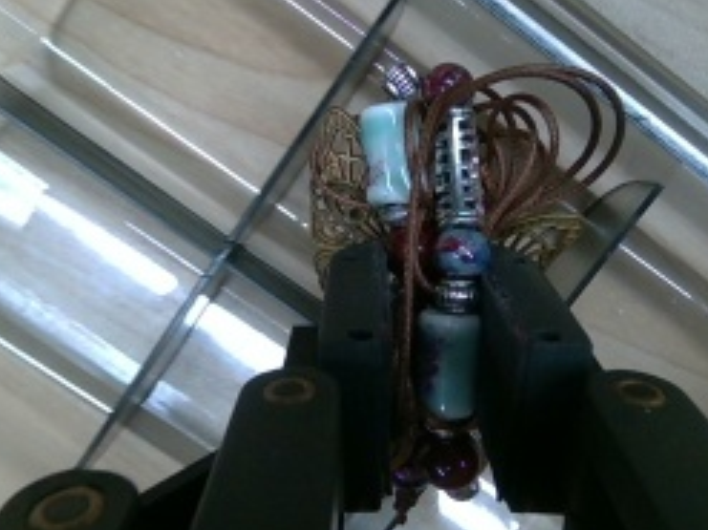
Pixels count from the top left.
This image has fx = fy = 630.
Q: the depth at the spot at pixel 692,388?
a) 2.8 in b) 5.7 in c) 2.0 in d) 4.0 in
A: b
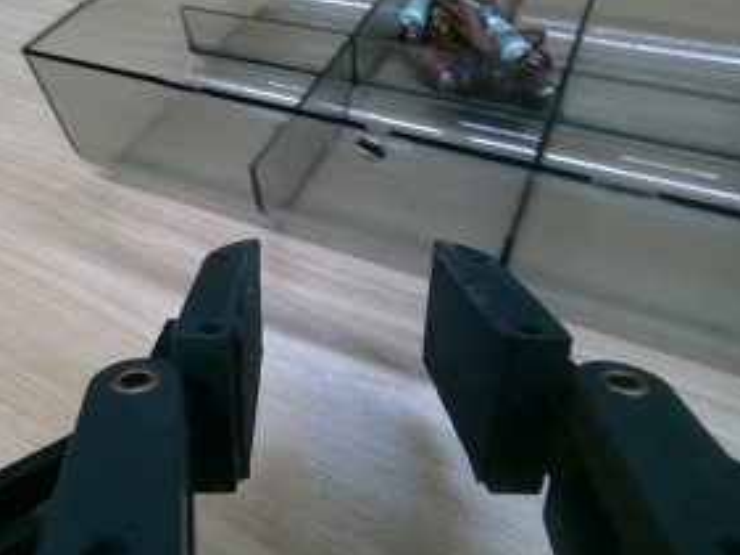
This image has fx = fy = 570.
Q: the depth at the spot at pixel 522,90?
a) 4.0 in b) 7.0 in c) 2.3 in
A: b
